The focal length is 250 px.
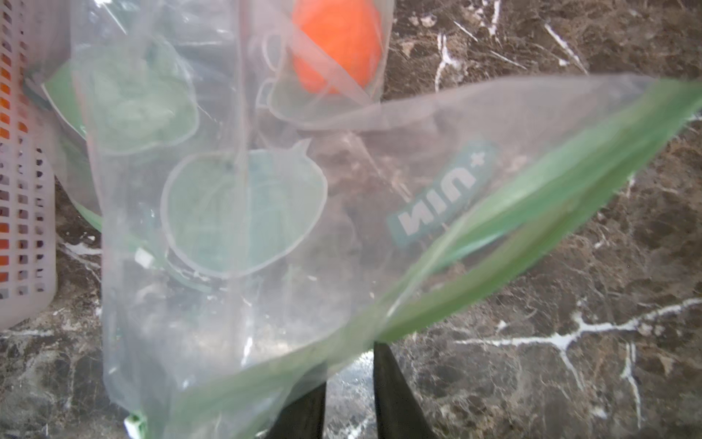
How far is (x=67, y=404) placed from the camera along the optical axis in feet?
0.675

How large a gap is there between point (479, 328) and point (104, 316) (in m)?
0.333

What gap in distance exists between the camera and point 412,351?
22.2 cm

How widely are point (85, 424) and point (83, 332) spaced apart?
0.070 meters

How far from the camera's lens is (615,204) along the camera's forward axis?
0.796ft

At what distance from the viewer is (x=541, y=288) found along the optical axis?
0.762 ft

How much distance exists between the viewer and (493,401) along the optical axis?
0.728 feet

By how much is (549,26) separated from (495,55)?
69 millimetres

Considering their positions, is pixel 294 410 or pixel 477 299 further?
pixel 477 299

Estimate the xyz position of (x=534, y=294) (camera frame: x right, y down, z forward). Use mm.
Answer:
(174, 67, 232)

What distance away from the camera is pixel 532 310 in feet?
0.756

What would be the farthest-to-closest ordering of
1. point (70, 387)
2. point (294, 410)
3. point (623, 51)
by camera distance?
point (623, 51) > point (70, 387) > point (294, 410)

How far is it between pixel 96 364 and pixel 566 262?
43.3 cm

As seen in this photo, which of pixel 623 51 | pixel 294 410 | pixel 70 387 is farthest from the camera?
pixel 623 51

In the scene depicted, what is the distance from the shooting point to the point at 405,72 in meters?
0.244

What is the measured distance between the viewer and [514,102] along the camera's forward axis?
0.249m

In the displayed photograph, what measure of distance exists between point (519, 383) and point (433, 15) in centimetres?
34.4

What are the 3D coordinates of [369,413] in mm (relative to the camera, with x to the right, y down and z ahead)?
(17, 160, 216)

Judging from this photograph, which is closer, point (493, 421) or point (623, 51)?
point (493, 421)

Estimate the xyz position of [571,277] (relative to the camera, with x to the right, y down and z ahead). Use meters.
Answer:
(0.212, 0.053, 0.234)

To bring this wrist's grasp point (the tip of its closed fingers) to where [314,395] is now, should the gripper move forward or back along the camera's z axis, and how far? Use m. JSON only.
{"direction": "back", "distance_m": 0.027}

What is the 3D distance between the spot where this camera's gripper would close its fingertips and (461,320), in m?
0.170

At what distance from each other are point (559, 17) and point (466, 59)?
4.51 inches

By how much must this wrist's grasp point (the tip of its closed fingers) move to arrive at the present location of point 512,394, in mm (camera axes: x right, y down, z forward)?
(148, 99, 128)

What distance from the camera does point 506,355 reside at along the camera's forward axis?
226 millimetres

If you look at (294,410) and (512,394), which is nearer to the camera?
(294,410)

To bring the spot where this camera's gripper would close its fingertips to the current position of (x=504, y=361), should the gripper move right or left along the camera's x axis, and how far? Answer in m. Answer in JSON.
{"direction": "right", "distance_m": 0.142}
